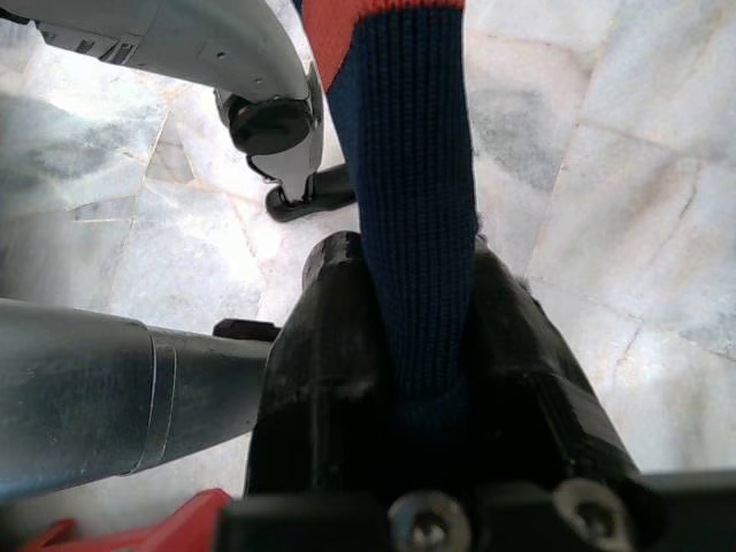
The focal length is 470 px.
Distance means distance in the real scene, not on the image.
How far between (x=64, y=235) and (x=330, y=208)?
1.682ft

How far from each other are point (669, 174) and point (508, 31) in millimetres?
358

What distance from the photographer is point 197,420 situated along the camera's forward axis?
28.2 centimetres

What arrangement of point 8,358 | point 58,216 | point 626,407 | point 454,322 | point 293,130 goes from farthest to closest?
1. point 58,216
2. point 626,407
3. point 293,130
4. point 8,358
5. point 454,322

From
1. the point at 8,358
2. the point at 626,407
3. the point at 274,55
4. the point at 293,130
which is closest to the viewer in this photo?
the point at 8,358

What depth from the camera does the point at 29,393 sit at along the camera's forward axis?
198 millimetres

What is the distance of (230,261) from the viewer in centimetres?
80.4

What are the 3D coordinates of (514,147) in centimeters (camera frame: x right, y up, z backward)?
(24.2, 20.2, -77.3)

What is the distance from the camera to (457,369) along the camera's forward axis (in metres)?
0.063

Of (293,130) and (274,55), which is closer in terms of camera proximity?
(274,55)

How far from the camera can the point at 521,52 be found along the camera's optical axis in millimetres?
791

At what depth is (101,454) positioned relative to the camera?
9.03 inches

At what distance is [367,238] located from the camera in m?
0.061

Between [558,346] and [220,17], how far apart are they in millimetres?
328

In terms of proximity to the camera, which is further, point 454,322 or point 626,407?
point 626,407

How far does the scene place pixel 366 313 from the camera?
6.3 centimetres

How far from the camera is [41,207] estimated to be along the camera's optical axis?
87.4cm

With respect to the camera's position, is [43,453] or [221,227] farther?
[221,227]

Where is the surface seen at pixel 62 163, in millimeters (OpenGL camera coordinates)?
(-587, 200, -879)

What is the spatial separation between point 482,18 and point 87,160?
0.769 metres

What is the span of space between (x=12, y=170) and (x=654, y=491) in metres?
1.132

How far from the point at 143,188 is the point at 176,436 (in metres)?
0.697

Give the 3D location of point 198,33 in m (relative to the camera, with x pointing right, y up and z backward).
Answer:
(-0.113, 0.155, -0.305)
